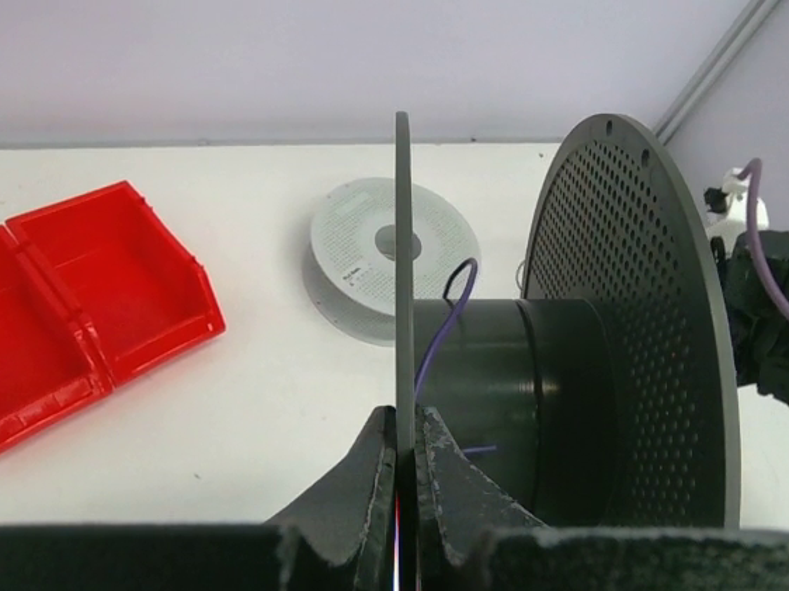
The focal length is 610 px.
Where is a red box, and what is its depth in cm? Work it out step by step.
Position in the image: (28, 315)
Edge pixels: (0, 226), (95, 399)
Apparent size = √((95 - 0)² + (399 - 226)²) = 197 px
Physical size ≈ 18.0 cm
Depth = focal length × physical size / apparent size = 610 × 18.0 / 197 = 55.7 cm
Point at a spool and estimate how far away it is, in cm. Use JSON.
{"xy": [351, 237], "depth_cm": 67.3}
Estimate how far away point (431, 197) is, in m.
0.737
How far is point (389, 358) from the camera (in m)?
0.689
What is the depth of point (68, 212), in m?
0.587
